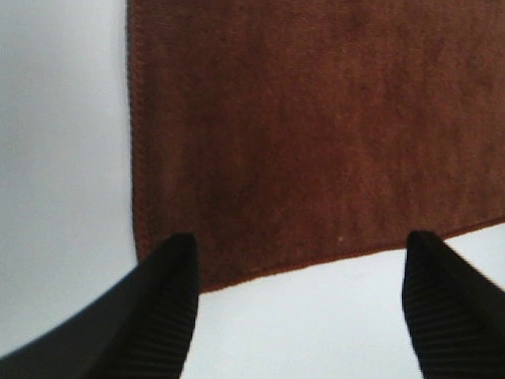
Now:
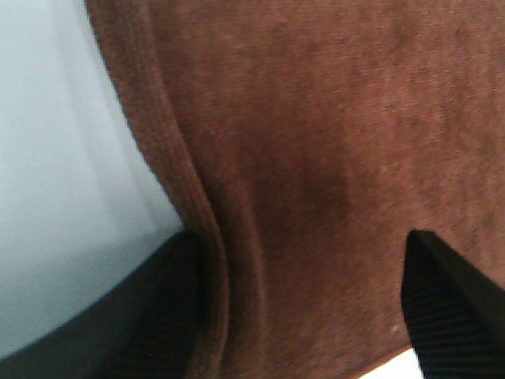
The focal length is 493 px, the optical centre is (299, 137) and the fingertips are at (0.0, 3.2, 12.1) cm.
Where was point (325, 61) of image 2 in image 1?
[299, 27]
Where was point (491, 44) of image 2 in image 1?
[425, 43]
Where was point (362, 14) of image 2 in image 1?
[327, 0]
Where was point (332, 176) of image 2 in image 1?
[300, 112]
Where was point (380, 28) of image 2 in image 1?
[340, 13]
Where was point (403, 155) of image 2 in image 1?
[353, 110]
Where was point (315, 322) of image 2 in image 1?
[282, 214]
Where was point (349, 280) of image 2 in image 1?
[308, 190]
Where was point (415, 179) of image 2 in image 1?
[361, 130]
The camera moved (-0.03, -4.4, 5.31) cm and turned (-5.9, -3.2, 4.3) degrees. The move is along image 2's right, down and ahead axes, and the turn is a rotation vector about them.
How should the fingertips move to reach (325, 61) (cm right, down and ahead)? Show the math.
Match in image 1: (299, 27)
Lens distortion: small
Corrected for the turn = (299, 27) rotated by (5.9, 3.2, -4.3) degrees = (317, -29)
Disparity in y = -29 − 61 = -90 px
Pixels from centre = -29 − 137 = -166 px
Depth = (focal length × move down − pixels from centre × move ahead) / disparity = (493 × (-4.4) − (-166) × 5.31) / (-90) = (-2169.2 − (-881.46)) / (-90) = -1287.74 / (-90) = 14.3 cm
Right of the camera = (x − centre x) × depth / focal length = (325 − 299) × 14.3 / 493 = 0.8 cm
Down from the camera = (y − centre y) × depth / focal length = (61 − 137) × 14.3 / 493 = -2.2 cm
From the fingertips = (right, down, depth) − fingertips = (0.8, -2.2, 14.3) − (0.0, 3.2, 12.1) = (0.8, -5.4, 2.2) cm
Between the fingers? no
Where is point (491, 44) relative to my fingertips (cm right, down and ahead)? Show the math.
Match in image 1: (425, 43)
Lens distortion: small
Corrected for the turn = (425, 43) rotated by (5.9, 3.2, -4.3) degrees = (449, -24)
Disparity in y = -24 − 44 = -68 px
Pixels from centre = -24 − 137 = -161 px
Depth = (focal length × move down − pixels from centre × move ahead) / disparity = (493 × (-4.4) − (-161) × 5.31) / (-68) = (-2169.2 − (-854.91)) / (-68) = -1314.29 / (-68) = 19.3 cm
Right of the camera = (x − centre x) × depth / focal length = (491 − 299) × 19.3 / 493 = 7.5 cm
Down from the camera = (y − centre y) × depth / focal length = (44 − 137) × 19.3 / 493 = -3.6 cm
From the fingertips = (right, down, depth) − fingertips = (7.5, -3.6, 19.3) − (0.0, 3.2, 12.1) = (7.5, -6.8, 7.2) cm
Between the fingers? no
